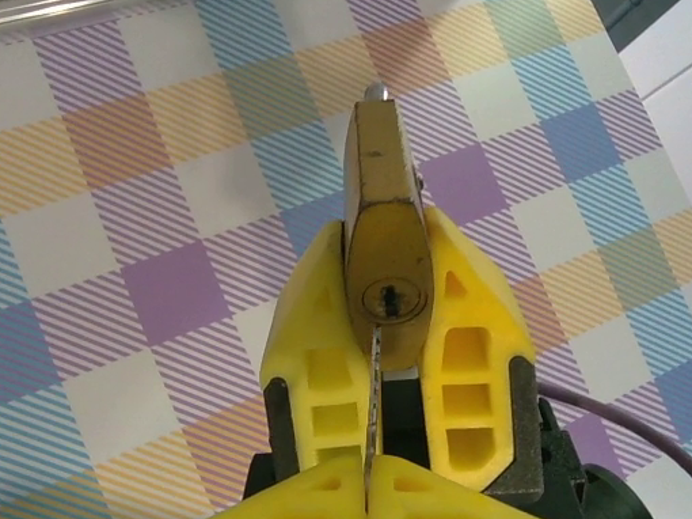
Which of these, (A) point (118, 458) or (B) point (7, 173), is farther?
(B) point (7, 173)

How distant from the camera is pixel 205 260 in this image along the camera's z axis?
1.877 ft

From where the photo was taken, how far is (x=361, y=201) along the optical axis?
4.27 inches

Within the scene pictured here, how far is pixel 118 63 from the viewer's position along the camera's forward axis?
0.597 metres

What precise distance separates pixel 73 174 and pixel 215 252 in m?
0.165

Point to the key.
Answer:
(373, 400)

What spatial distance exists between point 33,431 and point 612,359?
0.638 metres

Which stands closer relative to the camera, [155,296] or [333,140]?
[155,296]

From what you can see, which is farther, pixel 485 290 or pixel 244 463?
pixel 244 463

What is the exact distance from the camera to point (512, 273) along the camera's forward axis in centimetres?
63.0

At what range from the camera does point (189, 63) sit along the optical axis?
2.007 ft

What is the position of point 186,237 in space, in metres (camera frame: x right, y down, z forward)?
(-0.169, -0.023, 0.573)

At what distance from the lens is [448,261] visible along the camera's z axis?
0.117 meters

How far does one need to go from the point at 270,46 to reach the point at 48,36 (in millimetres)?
236

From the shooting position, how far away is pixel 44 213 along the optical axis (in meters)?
0.552

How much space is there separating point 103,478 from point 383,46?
568 millimetres

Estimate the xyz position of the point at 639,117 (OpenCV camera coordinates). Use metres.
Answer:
(0.391, -0.189, 0.702)

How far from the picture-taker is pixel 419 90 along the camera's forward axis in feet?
2.154
